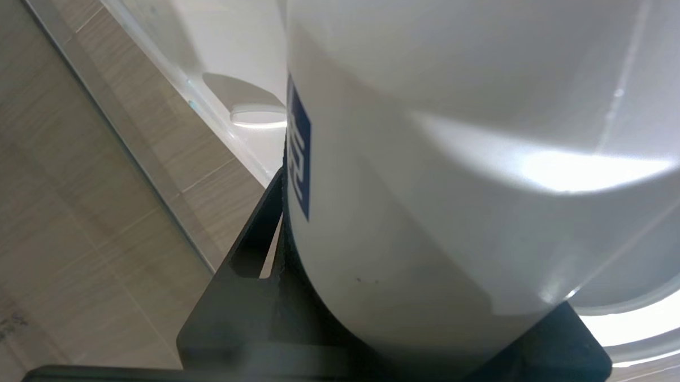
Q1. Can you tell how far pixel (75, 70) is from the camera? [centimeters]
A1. 37.2 cm

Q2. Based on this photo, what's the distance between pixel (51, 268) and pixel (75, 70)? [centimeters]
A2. 24.1 cm

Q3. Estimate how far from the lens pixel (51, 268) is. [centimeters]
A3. 43.6 cm

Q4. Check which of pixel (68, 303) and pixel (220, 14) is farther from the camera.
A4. pixel (68, 303)

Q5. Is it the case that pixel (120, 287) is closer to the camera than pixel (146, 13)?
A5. no

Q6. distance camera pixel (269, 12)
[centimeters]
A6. 22.5 cm

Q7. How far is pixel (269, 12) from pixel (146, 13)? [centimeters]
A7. 8.3 cm

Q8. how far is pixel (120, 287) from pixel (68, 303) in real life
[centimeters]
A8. 8.4 cm

